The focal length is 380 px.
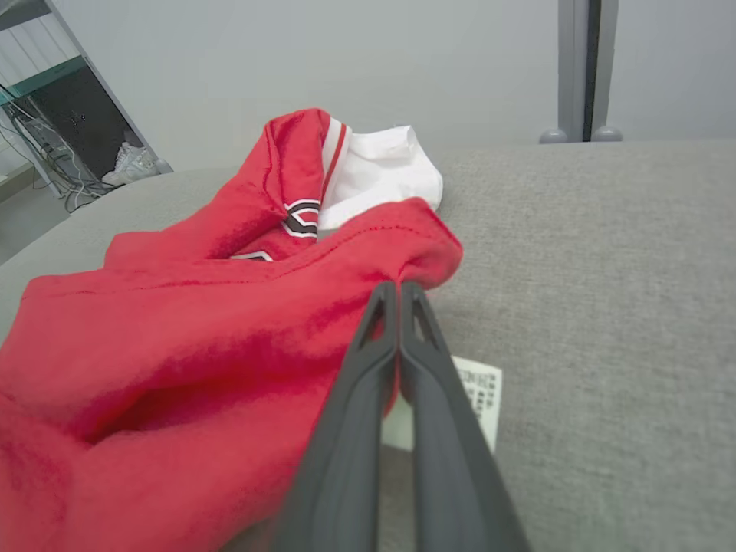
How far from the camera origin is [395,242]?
0.381ft

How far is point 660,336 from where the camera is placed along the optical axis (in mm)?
129

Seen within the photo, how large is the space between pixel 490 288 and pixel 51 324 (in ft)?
0.668

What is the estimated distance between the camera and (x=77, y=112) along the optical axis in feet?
5.543

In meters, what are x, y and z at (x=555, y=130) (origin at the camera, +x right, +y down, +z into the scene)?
(0.270, -0.211, 0.511)

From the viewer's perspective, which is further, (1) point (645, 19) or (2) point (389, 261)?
(1) point (645, 19)

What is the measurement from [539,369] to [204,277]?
144 millimetres

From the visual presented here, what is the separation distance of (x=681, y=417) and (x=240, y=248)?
0.199 meters

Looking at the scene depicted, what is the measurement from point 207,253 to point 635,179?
24.5 cm

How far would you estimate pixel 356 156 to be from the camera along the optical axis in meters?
0.249

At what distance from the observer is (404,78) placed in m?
0.559

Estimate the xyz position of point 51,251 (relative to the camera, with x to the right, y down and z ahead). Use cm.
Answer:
(-33.2, -2.6, 41.0)

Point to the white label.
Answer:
(481,389)

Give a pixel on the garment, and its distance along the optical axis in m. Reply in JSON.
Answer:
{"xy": [182, 345], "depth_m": 0.131}

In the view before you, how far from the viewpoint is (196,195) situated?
395 millimetres

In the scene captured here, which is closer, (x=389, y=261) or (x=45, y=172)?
(x=389, y=261)

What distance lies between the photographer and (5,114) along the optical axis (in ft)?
5.368

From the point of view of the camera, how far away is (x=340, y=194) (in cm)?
23.0

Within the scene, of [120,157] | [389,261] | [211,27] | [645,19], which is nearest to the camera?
[389,261]
